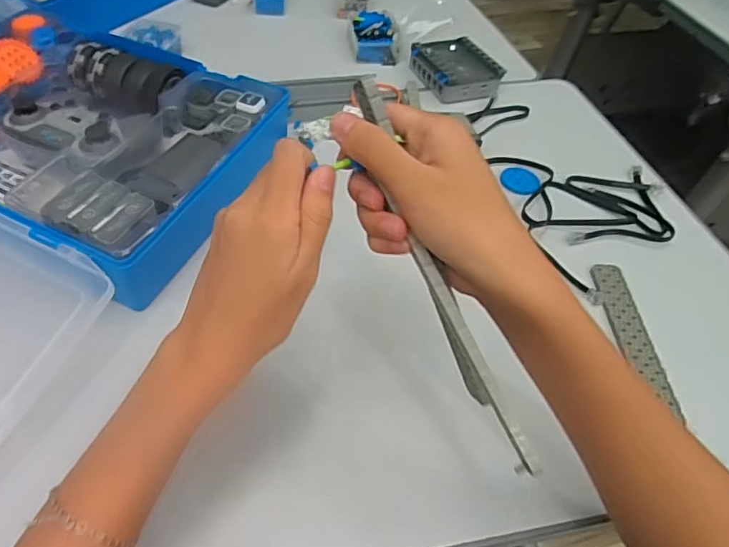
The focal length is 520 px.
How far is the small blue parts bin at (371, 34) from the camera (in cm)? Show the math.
Opposite edges: (374, 10), (374, 64)
Physical span ≈ 7.5 cm
Span in the image = 64 - 10 = 54 px
Depth = focal length · physical span / span in the image = 520 · 7.5 / 54 = 72.2 cm
